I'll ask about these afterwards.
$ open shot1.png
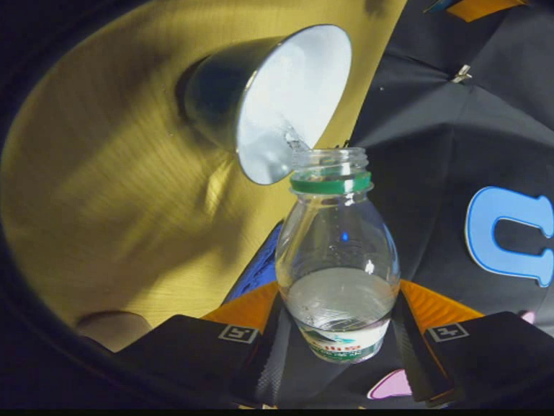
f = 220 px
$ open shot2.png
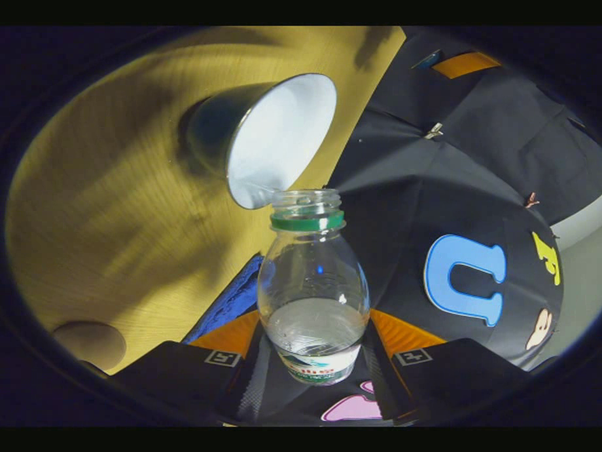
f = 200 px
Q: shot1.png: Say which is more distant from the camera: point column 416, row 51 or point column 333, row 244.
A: point column 416, row 51
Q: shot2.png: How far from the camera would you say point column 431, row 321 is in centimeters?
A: 31.7 centimetres
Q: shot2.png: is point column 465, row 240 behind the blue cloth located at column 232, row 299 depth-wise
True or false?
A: true
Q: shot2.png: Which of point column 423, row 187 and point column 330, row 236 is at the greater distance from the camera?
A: point column 423, row 187
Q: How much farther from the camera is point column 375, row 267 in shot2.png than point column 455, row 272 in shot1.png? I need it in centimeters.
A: 15.8 centimetres
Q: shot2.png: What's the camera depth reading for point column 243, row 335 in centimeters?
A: 9.3 centimetres
